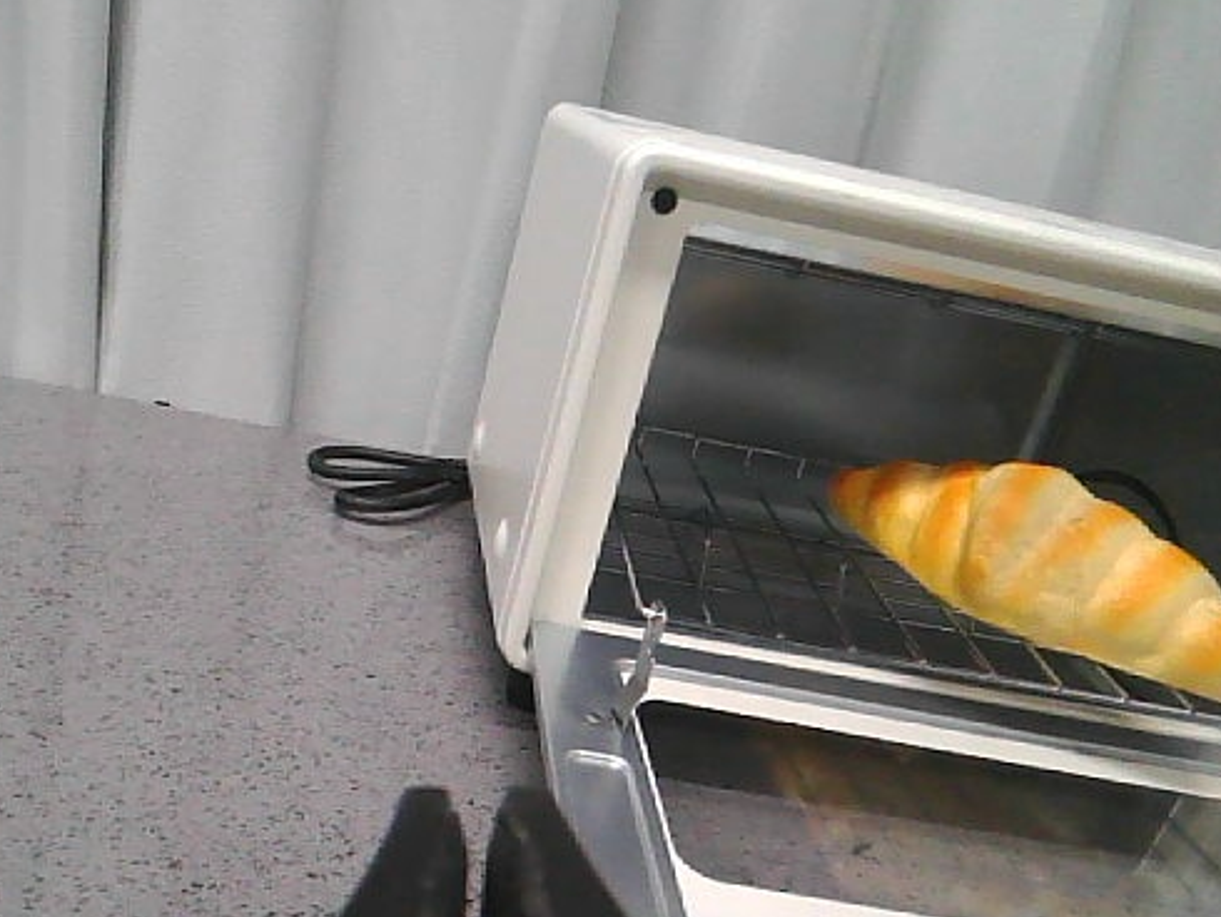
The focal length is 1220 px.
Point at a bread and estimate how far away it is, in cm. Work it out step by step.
Pixel: (1042, 559)
Edge pixels: (1032, 641), (1094, 497)
Apparent size = √((1094 - 1032)² + (641 - 497)²) = 157 px
Actual size ≈ 5.4 cm
Distance from the camera = focal length · actual size / apparent size = 1220 · 5.4 / 157 = 42.0 cm
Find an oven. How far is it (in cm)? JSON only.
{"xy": [905, 828], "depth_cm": 43.4}
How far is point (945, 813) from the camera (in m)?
0.448
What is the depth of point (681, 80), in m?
0.662
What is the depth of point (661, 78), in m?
0.666
